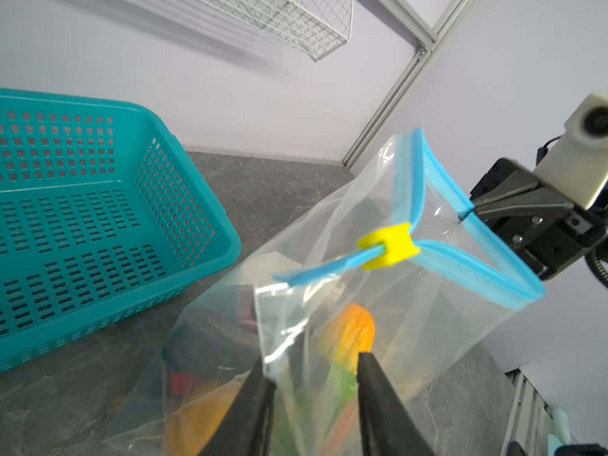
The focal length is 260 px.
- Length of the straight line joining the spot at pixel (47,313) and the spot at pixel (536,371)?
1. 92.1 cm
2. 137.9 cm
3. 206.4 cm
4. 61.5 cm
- 1
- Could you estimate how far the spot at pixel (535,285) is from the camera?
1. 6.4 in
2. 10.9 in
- 1
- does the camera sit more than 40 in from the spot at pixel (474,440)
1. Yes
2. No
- 2
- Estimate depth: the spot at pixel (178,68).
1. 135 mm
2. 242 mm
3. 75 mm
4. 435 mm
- 4
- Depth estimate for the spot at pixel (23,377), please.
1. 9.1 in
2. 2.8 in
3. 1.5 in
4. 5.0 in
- 1
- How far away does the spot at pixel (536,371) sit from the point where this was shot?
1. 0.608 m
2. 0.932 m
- 1
